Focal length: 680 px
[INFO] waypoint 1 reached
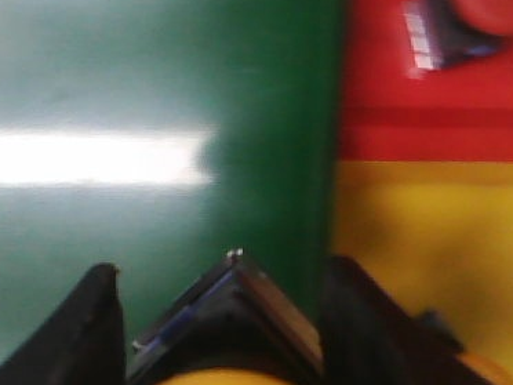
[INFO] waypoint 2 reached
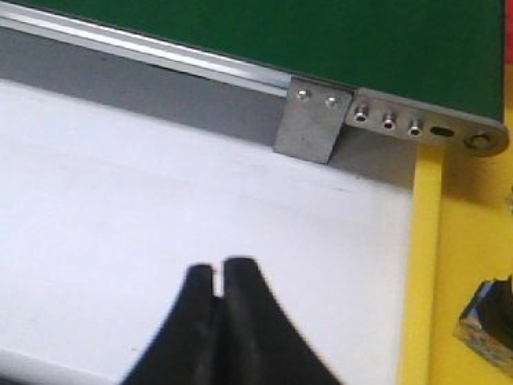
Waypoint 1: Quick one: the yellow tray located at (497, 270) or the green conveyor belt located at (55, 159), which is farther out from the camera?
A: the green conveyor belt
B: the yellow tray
B: the yellow tray
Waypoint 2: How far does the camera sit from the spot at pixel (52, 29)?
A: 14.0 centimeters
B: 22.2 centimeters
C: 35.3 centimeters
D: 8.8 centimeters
C: 35.3 centimeters
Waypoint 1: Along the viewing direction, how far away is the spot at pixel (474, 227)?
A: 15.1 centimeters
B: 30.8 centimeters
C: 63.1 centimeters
B: 30.8 centimeters
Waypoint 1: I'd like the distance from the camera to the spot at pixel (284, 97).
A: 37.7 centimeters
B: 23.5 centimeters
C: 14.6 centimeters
B: 23.5 centimeters
